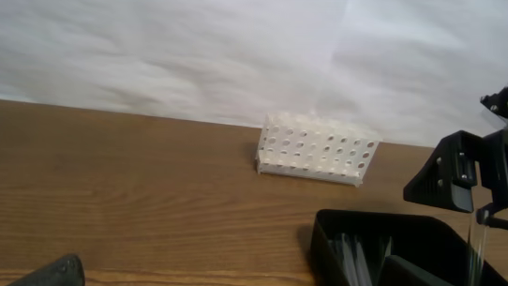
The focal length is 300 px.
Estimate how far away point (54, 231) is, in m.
0.326
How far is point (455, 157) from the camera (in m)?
0.262
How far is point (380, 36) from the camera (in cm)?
59.3
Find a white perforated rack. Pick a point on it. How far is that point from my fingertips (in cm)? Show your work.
Where the fingertips would meet: at (229, 274), depth ≈ 9.6 cm
White perforated rack: at (311, 147), depth ≈ 49.0 cm
Ahead = object depth − fingertip depth = 49.0 − 9.6 = 39.4 cm
Right of the fingertips ≈ 13.4 cm
Down from the fingertips ≈ -5.9 cm
Straight-line distance = √(ahead² + right² + down²) = √(39.4² + 13.4² + (-5.9)²) = 42.0 cm
